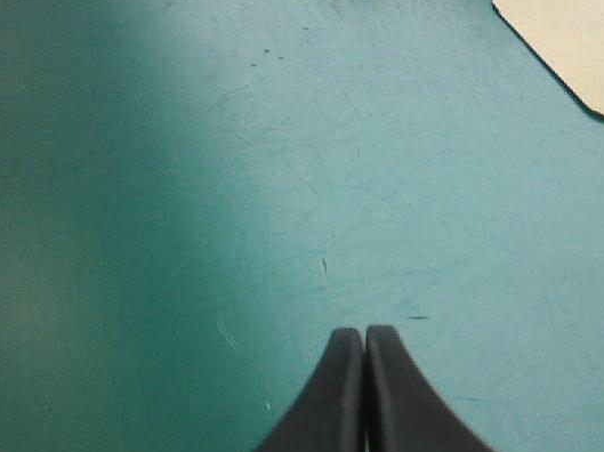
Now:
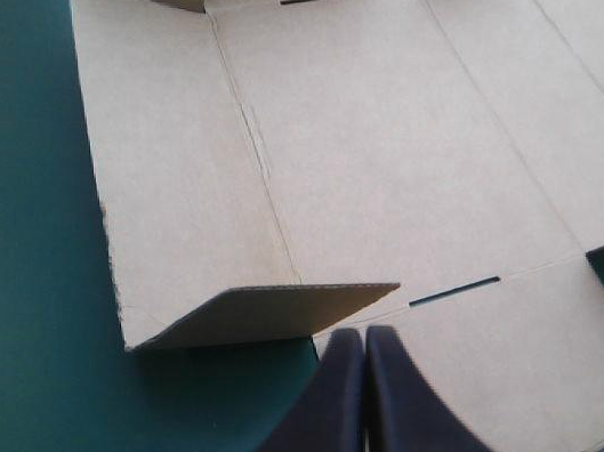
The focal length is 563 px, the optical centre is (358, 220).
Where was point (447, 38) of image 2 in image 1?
out of view
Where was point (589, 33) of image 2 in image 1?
out of view
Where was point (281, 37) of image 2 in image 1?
out of view
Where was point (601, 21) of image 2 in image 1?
out of view
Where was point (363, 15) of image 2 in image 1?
out of view
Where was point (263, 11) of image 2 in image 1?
out of view
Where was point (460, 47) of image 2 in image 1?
out of view
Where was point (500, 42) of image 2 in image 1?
out of view
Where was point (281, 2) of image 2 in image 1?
out of view
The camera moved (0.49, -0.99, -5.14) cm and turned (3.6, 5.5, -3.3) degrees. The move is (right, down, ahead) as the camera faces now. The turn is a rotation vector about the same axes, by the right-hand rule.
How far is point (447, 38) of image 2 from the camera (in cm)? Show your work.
Same point in image 1: out of view, so can't triangulate
Depth ≈ 45.0 cm
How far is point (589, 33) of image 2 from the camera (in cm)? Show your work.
Same point in image 1: out of view, so can't triangulate
Depth ≈ 47.0 cm
